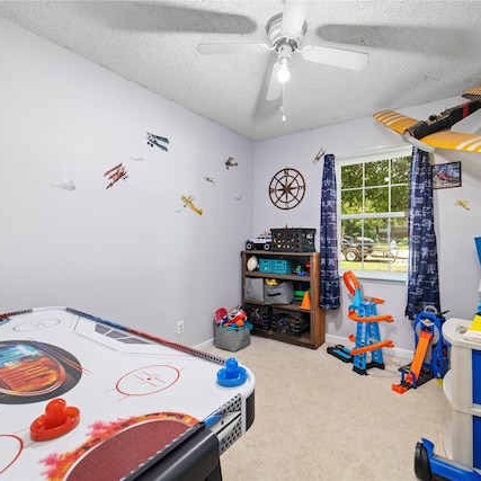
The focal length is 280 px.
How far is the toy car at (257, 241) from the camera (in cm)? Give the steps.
Edge pixels: (246, 241), (271, 241)
True size ≈ 32.2 cm
Size in pixels = 271 − 246 = 25 px
Distance = focal length × true size ÷ size in pixels = 280 × 32.2 ÷ 25 = 360.6 cm
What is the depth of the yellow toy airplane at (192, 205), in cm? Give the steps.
Edge pixels: (180, 198), (203, 210)
True size ≈ 27.1 cm
Size in pixels = √((203 − 180)² + (210 − 198)²) = 26 px
Distance = focal length × true size ÷ size in pixels = 280 × 27.1 ÷ 26 = 291.8 cm
